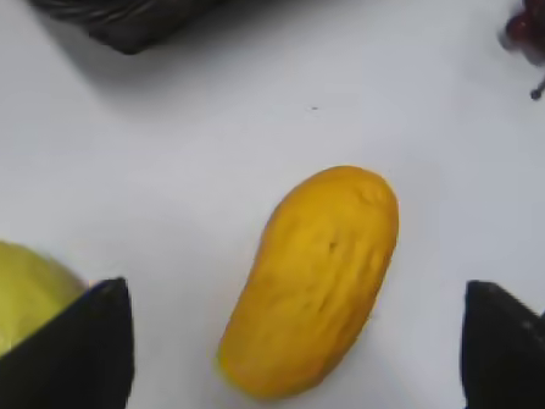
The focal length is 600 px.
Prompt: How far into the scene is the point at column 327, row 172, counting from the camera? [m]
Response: 0.284 m

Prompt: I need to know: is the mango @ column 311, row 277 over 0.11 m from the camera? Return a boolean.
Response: True

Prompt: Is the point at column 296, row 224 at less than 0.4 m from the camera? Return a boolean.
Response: True

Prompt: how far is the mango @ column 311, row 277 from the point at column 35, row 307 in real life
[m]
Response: 0.111 m

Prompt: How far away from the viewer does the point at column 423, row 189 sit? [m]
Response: 0.332 m

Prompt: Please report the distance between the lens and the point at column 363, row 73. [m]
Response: 0.344 m

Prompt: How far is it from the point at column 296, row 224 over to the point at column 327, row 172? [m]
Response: 0.036 m

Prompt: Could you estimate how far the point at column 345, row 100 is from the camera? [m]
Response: 0.339 m

